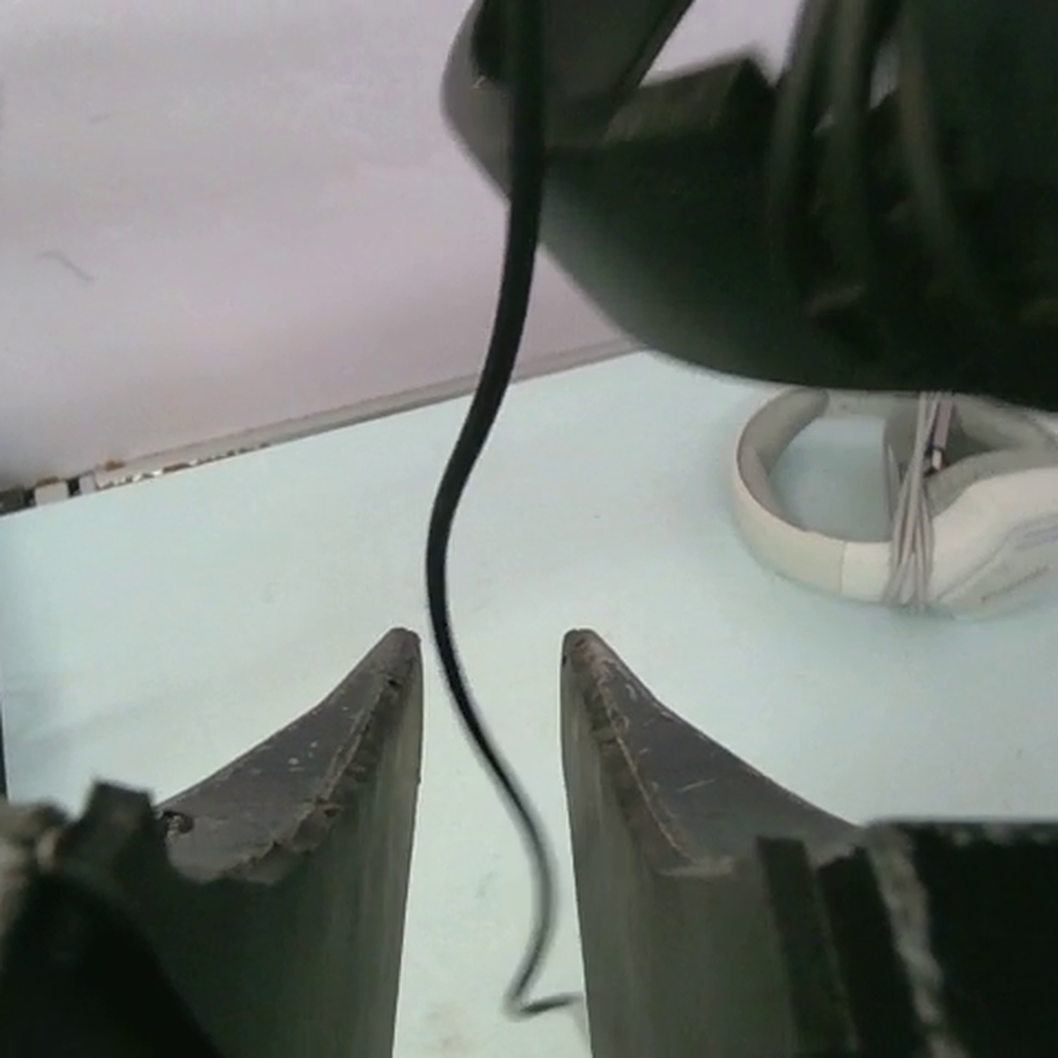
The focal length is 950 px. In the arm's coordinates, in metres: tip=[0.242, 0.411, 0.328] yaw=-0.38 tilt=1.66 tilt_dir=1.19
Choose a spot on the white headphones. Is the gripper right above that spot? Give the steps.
White headphones: at (995, 494)
Going straight down, the gripper lands: below the image
Gap right in the image ≈ 0.262 m
Gap up in the image ≈ 0.268 m
Image right, in the arm's axes = (cos(yaw), sin(yaw)) = (cos(-0.38), sin(-0.38)) = (0.929, -0.371)
Image up, in the arm's axes = (-sin(yaw), cos(yaw)) = (0.371, 0.929)
Move = gap right × image right + gap up × image up = 0.262 × (0.929, -0.371) + 0.268 × (0.371, 0.929) = (0.343, 0.152) m
Target = tip + move = (0.242, 0.411) + (0.343, 0.152) = (0.585, 0.563) m
Length of the move = √(0.343² + 0.152²) = 0.375 m
Lined up (within 0.02 m)? 0.375 ≥ 0.02, so no
